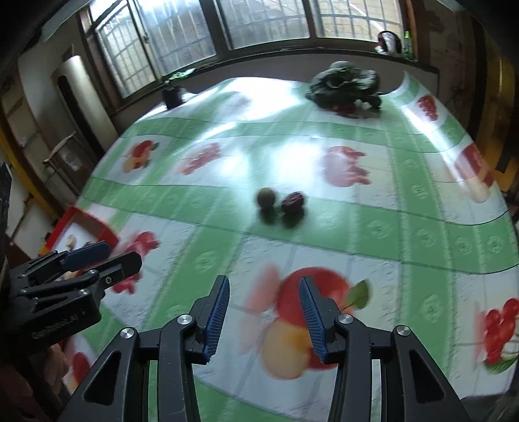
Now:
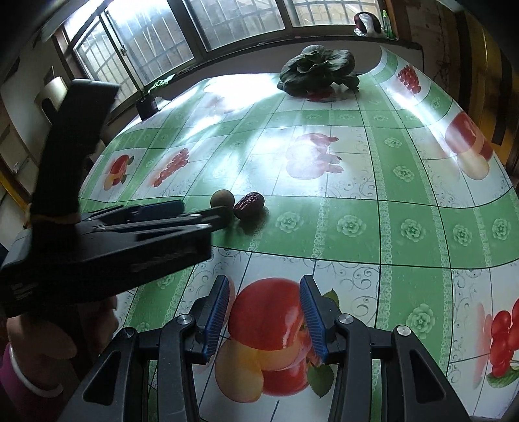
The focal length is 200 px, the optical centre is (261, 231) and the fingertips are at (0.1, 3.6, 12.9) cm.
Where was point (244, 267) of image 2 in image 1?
[290, 256]
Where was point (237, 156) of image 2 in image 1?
[273, 157]
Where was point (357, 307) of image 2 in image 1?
[383, 294]
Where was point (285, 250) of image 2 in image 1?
[325, 244]
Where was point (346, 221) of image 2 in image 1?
[375, 225]
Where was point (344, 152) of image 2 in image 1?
[371, 167]
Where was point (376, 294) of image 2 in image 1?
[398, 285]
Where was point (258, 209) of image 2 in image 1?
[299, 207]
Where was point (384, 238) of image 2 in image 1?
[404, 242]
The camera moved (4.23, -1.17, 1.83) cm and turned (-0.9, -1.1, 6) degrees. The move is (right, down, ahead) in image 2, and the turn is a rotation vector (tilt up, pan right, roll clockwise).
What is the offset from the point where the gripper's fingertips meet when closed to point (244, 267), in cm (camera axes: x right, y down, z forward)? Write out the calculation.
Same point in image 1: (290, 256)
Lens distortion: small
Corrected for the turn = (290, 256) rotated by (0.9, 1.1, -6) degrees = (296, 250)
Disparity in x = 296 - 244 = 52 px
Pixels from centre = 296 - 261 = 35 px
Depth = (focal length * move right - pixels from centre * move ahead) / disparity = (200 * 4.23 - 35 * 1.83) / 52 = (846 - 64.05) / 52 = 781.95 / 52 = 15.0 cm
Right of the camera = (x - centre x) * depth / focal length = (244 - 261) * 15.0 / 200 = -1.3 cm
Down from the camera = (y - centre y) * depth / focal length = (267 - 231) * 15.0 / 200 = 2.7 cm
From the fingertips = (right, down, depth) - fingertips = (-1.3, 2.7, 15.0) - (0.1, 3.6, 12.9) = (-1.4, -0.9, 2.1) cm
Is that point where the fingertips would close? no
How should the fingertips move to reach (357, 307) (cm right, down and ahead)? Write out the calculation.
Same point in image 1: (383, 294)
Lens distortion: too large to triangulate
Estimated depth: about 11.0 cm
Right of the camera: about 6.1 cm
Down from the camera: about 4.9 cm
From the fingertips = (right, down, depth) - fingertips = (6.1, 4.9, 11.0) - (0.1, 3.6, 12.9) = (6.0, 1.3, -1.9) cm
Is that point where the fingertips would close? no
